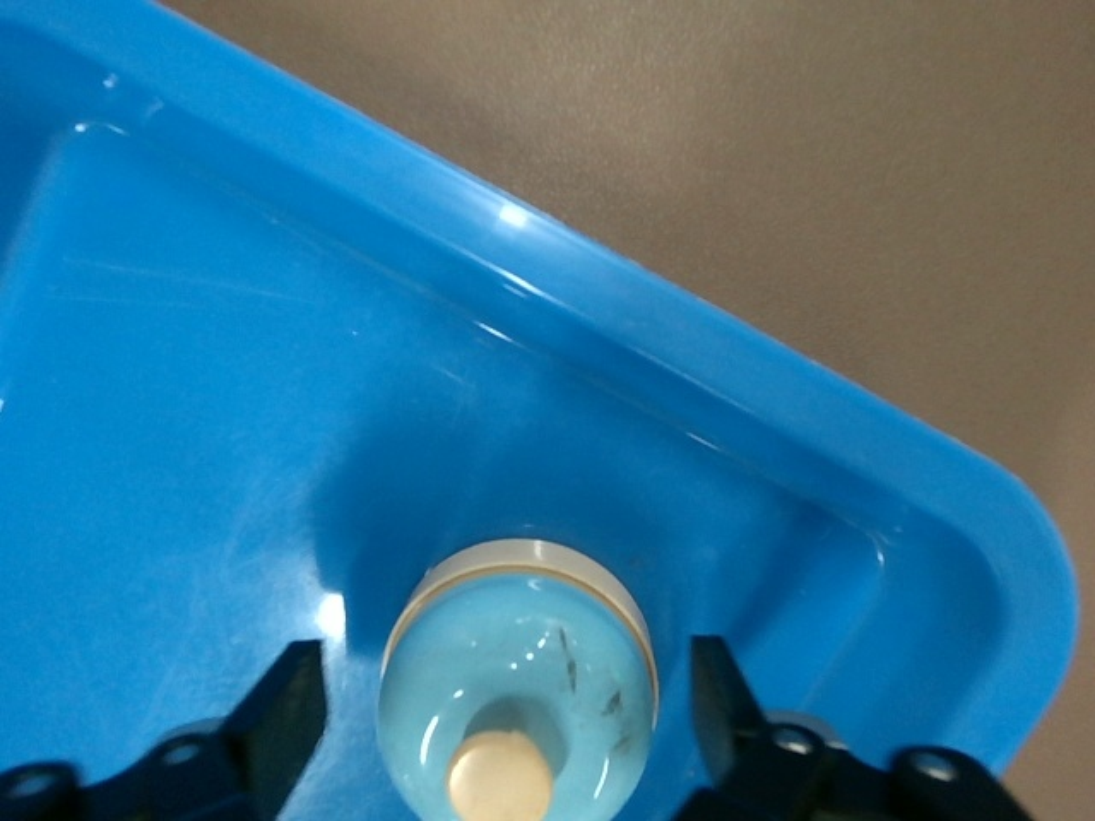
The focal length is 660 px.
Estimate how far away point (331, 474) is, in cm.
15.8
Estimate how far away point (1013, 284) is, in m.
0.151
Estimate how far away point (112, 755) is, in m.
0.169
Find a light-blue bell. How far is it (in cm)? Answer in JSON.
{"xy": [519, 688], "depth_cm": 12.8}
